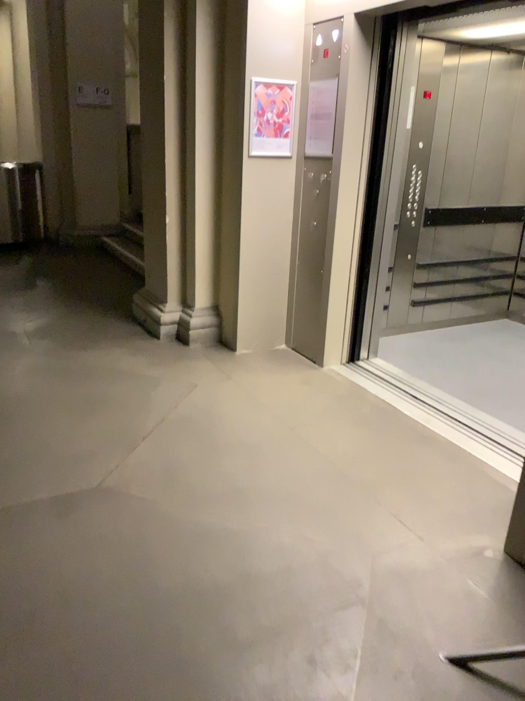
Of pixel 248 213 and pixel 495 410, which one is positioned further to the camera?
pixel 248 213

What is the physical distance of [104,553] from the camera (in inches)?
82.7

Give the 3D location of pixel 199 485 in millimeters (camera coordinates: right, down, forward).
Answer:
(-270, 619, 2555)

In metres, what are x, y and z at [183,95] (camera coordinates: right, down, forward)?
(-0.53, -1.66, 3.94)

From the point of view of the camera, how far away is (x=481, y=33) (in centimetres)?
337

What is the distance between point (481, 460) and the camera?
2.84 meters

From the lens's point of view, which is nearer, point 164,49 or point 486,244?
point 164,49

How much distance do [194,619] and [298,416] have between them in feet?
5.05

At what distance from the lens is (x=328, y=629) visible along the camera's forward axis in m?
1.82

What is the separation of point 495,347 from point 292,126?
222cm

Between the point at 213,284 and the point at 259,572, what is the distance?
2480 millimetres

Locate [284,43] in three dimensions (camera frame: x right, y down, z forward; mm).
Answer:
(141, -1830, 3582)

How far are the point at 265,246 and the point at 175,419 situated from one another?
1471mm

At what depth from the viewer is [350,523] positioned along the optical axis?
7.67 feet

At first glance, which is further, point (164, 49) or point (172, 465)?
point (164, 49)

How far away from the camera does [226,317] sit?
416cm

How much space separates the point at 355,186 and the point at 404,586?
2392 mm

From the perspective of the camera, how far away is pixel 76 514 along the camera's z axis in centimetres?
231

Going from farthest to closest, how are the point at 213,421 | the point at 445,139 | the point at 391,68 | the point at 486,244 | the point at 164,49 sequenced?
the point at 486,244 → the point at 445,139 → the point at 164,49 → the point at 391,68 → the point at 213,421

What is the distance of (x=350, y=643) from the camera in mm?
1774

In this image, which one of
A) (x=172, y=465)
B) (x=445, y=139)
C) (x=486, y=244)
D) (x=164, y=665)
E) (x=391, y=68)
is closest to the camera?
(x=164, y=665)

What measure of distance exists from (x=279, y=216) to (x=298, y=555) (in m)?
2.45

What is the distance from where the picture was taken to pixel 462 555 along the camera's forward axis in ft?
7.16
